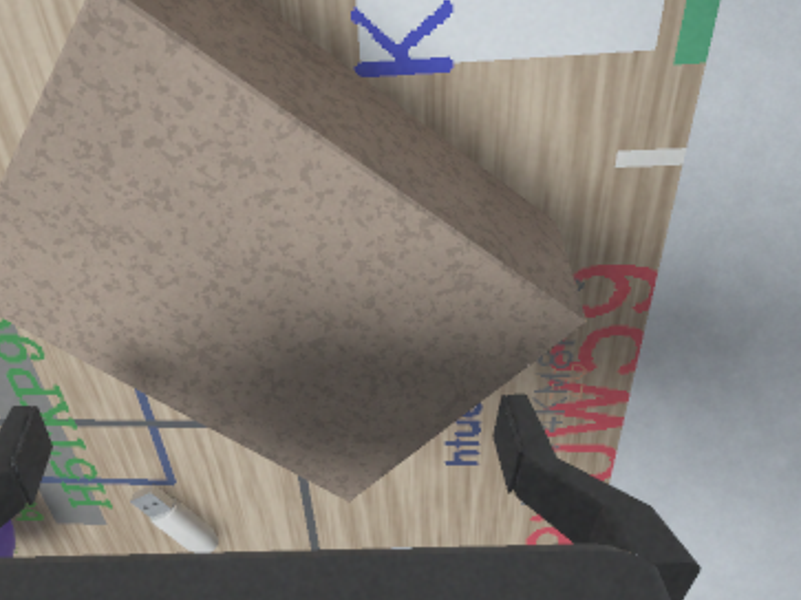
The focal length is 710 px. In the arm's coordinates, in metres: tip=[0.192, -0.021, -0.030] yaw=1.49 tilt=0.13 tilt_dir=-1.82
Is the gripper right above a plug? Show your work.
Plug: pixel (175, 519)
Spot straight below the gripper: (283, 362)
Gap right in the picture ≈ -0.055 m
Gap up in the picture ≈ -0.120 m
Picture right, in the arm's axes = (cos(yaw), sin(yaw)) = (cos(1.49), sin(1.49)) = (0.081, 0.997)
Picture up, in the arm's axes = (-sin(yaw), cos(yaw)) = (-0.997, 0.081)
Move = gap right × picture right + gap up × picture up = -0.055 × (0.081, 0.997) + (-0.120) × (-0.997, 0.081) = (0.115, -0.065) m
Target = tip + move = (0.192, -0.021) + (0.115, -0.065) = (0.307, -0.086) m
Distance to move = √(0.115² + (-0.065)²) = 0.132 m
Lined up (within 0.02 m)? 0.132 ≥ 0.02, so no
